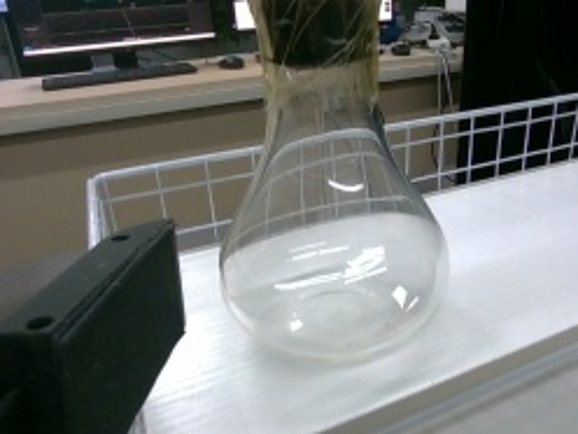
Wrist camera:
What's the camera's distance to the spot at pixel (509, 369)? 18.5 centimeters or so.
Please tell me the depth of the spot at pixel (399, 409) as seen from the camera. The camera is 17.0 centimeters from the spot at pixel (399, 409).
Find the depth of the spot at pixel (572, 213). Somewhere near 28.4 centimeters.
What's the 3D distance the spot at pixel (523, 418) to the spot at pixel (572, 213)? About 18.9 centimeters apart.
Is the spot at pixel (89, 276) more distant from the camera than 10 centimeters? no
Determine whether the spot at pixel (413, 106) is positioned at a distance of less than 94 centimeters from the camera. no
